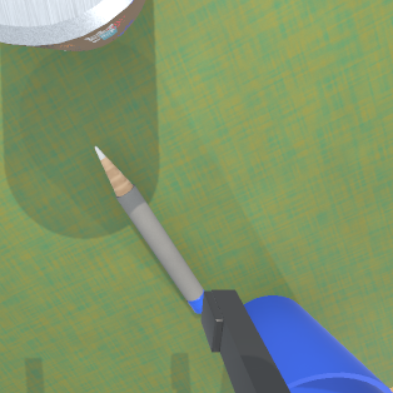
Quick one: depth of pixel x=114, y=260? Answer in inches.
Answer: 9.1 inches
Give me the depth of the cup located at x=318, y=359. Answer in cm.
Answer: 19.6 centimetres
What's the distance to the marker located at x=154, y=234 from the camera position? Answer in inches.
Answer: 8.5 inches
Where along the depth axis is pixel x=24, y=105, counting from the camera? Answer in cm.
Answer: 19.0 centimetres
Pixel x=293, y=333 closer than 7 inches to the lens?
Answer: nope
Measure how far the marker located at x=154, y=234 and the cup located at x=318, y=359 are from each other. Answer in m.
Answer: 0.103 metres
